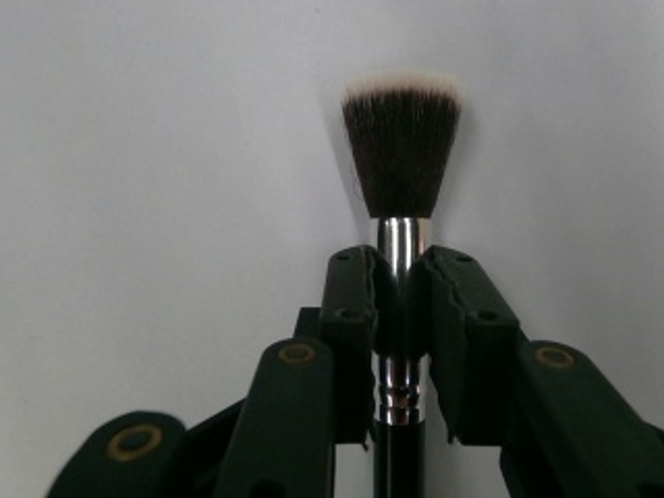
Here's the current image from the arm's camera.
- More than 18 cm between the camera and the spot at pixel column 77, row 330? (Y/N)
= N
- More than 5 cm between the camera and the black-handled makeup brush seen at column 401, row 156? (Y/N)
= Y
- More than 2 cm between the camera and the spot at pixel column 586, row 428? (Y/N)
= Y
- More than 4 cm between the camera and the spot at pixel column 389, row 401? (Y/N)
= Y
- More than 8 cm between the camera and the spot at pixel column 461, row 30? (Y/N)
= Y
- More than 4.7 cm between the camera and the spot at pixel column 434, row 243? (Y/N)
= Y
